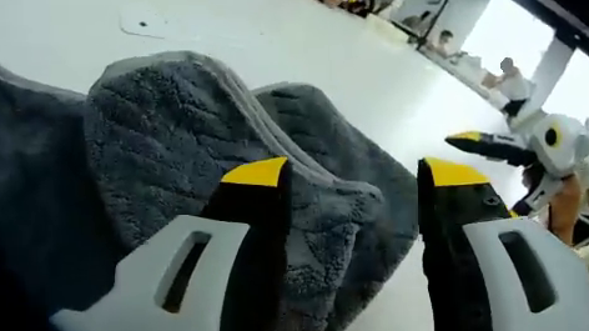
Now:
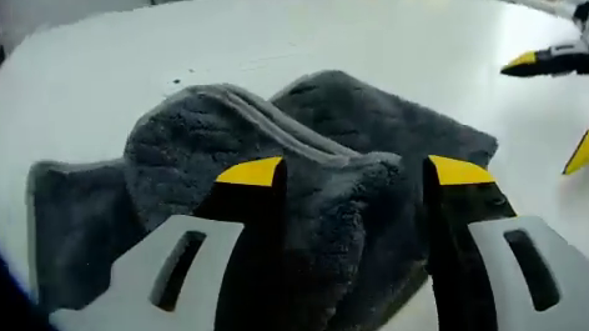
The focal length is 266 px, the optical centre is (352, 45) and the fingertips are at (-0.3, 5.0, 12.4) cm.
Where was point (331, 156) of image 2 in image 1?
[313, 173]
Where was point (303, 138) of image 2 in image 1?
[286, 146]
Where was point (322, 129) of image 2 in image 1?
[299, 142]
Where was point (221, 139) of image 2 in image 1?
[210, 123]
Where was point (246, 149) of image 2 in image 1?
[234, 141]
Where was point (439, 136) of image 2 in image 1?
[392, 180]
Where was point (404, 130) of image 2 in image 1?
[366, 166]
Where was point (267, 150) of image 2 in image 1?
[254, 149]
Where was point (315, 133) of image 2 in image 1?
[294, 144]
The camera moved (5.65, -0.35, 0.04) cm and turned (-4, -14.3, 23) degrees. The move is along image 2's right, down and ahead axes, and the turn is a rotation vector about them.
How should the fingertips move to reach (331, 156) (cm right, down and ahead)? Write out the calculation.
Same point in image 1: (313, 173)
Lens distortion: noticeable, but triangulation still works here
Corrected for the turn = (313, 173) rotated by (4, 14.3, -23) degrees = (427, 145)
Shift in x = 427 - 331 = 96 px
Pixels from centre = 427 - 352 = 75 px
Depth = (focal length * move right - pixels from centre * move ahead) / shift = (266 * 5.65 - 75 * 0.04) / 96 = (1502.9 - 3) / 96 = 1499.9 / 96 = 15.6 cm
Right of the camera: about -1.3 cm
Down from the camera: about 7.0 cm
From the fingertips = (right, down, depth) - fingertips = (-1.3, 7.0, 15.6) - (-0.3, 5.0, 12.4) = (-1.0, 2.0, 3.2) cm
Between the fingers? no
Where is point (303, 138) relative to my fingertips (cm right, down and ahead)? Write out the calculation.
Same point in image 1: (286, 146)
Lens distortion: small
Corrected for the turn = (286, 146) rotated by (4, 14.3, -23) degrees = (392, 129)
Shift in x = 392 - 303 = 89 px
Pixels from centre = 392 - 352 = 40 px
Depth = (focal length * move right - pixels from centre * move ahead) / shift = (266 * 5.65 - 40 * 0.04) / 89 = (1502.9 - 1.6) / 89 = 1501.3 / 89 = 16.9 cm
Right of the camera: about -3.3 cm
Down from the camera: about 6.2 cm
From the fingertips = (right, down, depth) - fingertips = (-3.3, 6.2, 16.9) - (-0.3, 5.0, 12.4) = (-3.0, 1.2, 4.5) cm
Between the fingers? no
